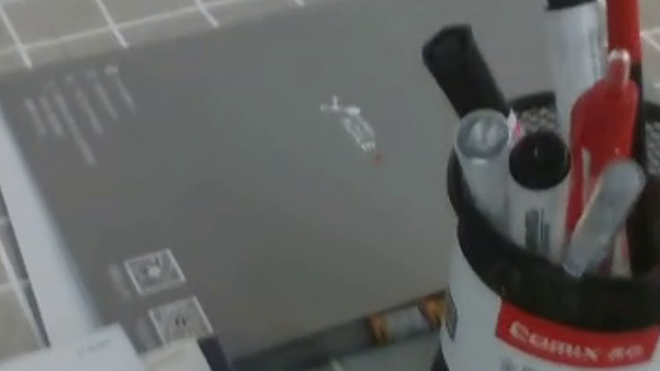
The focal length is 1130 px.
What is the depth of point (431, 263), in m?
0.453
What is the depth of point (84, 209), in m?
0.479
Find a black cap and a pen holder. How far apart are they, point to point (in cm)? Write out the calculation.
Black cap: at (539, 161), depth ≈ 32.1 cm
Pen holder: at (556, 366), depth ≈ 34.0 cm
Difference in the image plane ≈ 6.0 cm
Depth difference = 34.0 - 32.1 = 1.9 cm
Distance = √(difference in the image plane² + depth difference²) = √(6.0² + 1.9²) = 6.3 cm
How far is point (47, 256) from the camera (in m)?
0.459
